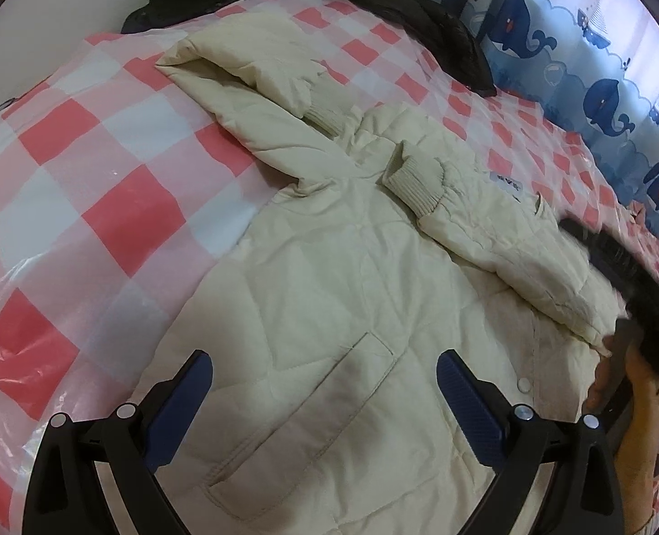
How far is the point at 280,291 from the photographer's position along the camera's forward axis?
0.173 m

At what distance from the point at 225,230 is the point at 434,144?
28.1cm

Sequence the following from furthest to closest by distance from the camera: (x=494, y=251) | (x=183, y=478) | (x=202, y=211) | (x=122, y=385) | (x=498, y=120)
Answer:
1. (x=498, y=120)
2. (x=494, y=251)
3. (x=202, y=211)
4. (x=122, y=385)
5. (x=183, y=478)

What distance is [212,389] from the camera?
0.425 feet

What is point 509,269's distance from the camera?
23.1 centimetres

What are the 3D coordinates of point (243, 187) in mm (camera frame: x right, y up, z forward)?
(-70, 66, 215)

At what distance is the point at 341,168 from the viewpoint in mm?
255

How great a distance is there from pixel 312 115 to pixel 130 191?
0.188 meters

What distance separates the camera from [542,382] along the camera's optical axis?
0.182 meters

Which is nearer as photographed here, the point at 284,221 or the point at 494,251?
the point at 284,221

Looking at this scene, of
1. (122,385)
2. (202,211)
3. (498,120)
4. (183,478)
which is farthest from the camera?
(498,120)

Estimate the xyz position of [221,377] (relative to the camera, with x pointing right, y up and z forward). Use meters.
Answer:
(-0.058, -0.059, 0.135)

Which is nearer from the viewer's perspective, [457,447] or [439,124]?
[457,447]

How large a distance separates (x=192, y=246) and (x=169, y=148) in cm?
7.6

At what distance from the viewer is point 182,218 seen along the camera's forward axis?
172mm

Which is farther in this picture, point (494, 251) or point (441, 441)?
point (494, 251)

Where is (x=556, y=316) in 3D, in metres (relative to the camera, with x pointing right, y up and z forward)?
(0.248, -0.051, 0.227)

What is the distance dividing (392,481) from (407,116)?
366mm

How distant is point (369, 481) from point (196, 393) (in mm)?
108

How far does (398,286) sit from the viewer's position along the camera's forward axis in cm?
20.5

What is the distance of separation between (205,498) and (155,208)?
0.175 meters

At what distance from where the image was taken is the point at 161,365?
130mm

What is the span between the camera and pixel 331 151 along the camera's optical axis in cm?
25.8
